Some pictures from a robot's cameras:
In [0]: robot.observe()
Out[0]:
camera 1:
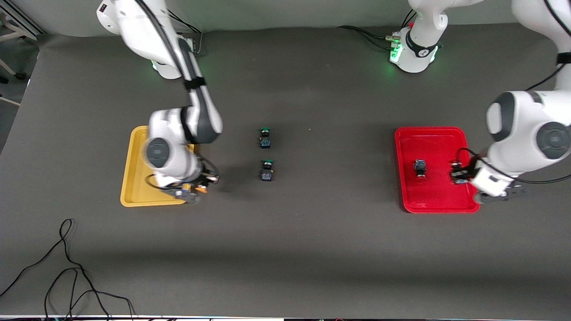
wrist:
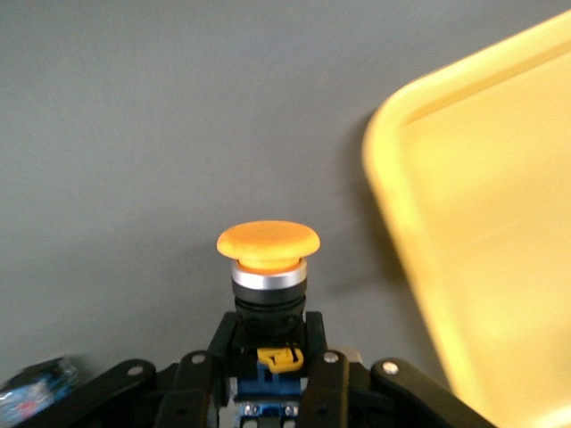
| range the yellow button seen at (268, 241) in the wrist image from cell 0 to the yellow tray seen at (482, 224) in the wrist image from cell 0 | 0.185 m. |
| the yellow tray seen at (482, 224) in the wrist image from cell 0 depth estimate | 0.245 m. |
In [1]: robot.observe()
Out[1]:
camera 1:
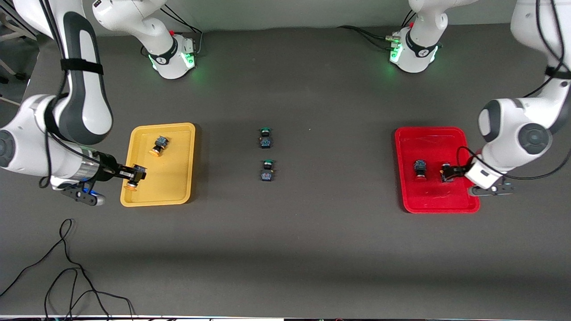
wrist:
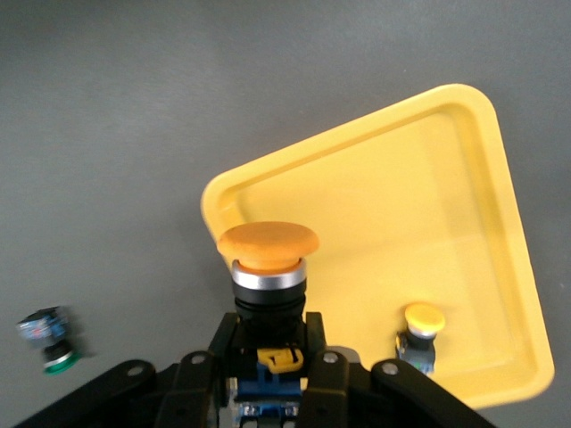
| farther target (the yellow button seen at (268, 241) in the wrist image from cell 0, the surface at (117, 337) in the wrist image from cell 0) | The surface at (117, 337) in the wrist image from cell 0. |
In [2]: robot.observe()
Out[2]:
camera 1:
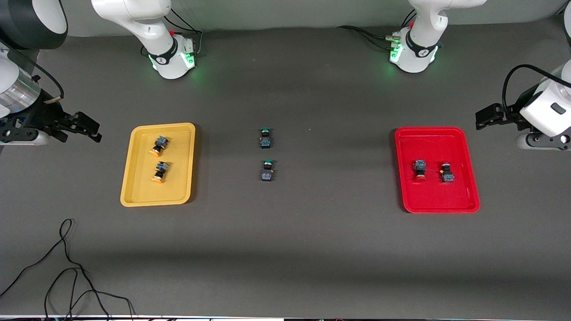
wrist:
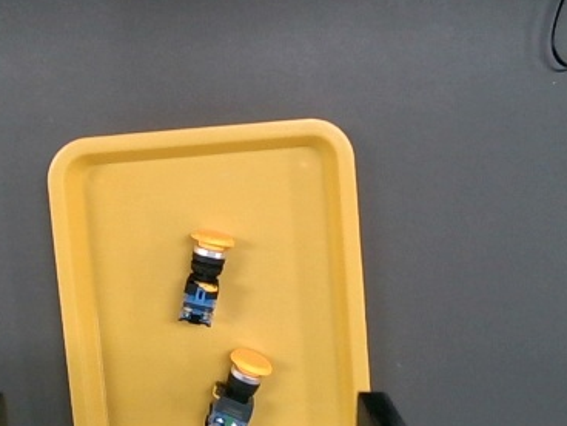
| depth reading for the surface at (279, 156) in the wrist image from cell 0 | 0.234 m. |
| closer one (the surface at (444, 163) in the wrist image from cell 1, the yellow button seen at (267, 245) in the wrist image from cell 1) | The yellow button seen at (267, 245) in the wrist image from cell 1. |
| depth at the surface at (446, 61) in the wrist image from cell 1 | 0.290 m. |
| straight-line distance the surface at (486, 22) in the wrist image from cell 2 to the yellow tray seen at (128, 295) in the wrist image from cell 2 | 0.407 m. |
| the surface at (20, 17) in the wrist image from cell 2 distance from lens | 0.513 m. |
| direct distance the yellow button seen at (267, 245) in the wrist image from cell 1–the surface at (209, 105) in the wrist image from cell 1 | 0.238 m. |
